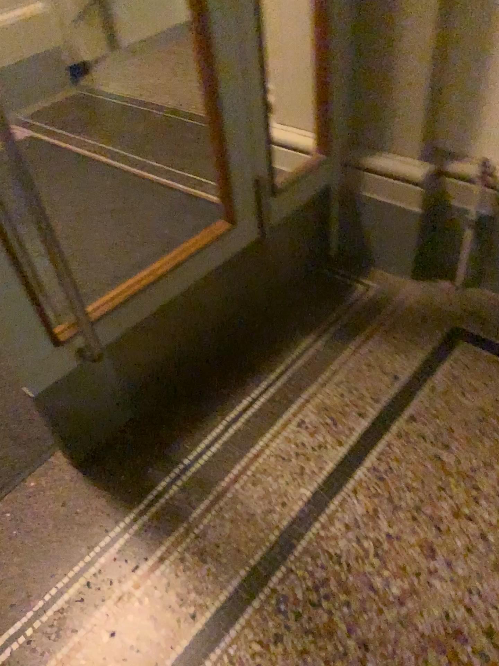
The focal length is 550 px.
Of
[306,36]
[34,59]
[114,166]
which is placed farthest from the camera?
[34,59]

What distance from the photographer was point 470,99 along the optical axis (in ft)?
5.41

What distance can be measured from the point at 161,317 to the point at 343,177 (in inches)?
33.4

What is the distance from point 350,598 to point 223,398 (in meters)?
0.68

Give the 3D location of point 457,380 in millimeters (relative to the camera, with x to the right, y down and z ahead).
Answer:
(629, 162, 1662)

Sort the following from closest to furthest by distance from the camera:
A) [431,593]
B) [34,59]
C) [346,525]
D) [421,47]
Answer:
[431,593] → [346,525] → [421,47] → [34,59]

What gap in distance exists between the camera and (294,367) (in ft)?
5.81

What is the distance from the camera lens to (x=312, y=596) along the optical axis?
49.9 inches

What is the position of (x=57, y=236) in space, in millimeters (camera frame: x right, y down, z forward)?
(-856, -399, 2475)

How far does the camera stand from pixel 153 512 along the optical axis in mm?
1454

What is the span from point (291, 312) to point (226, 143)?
66 centimetres

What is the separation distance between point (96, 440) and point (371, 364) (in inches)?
34.3

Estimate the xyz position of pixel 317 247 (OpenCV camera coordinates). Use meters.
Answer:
(0.26, -0.30, 2.11)

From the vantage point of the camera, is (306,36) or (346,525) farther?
(306,36)

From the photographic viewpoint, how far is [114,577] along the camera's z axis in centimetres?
134

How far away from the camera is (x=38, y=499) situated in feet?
4.96

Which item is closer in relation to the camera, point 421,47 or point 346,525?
point 346,525

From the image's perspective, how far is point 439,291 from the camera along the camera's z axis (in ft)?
6.35

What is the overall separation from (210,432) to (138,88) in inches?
67.2

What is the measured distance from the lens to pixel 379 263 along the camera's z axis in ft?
6.70

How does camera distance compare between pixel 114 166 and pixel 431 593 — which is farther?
pixel 114 166

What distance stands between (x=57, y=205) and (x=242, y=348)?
4.50 feet

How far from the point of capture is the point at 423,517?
4.49ft
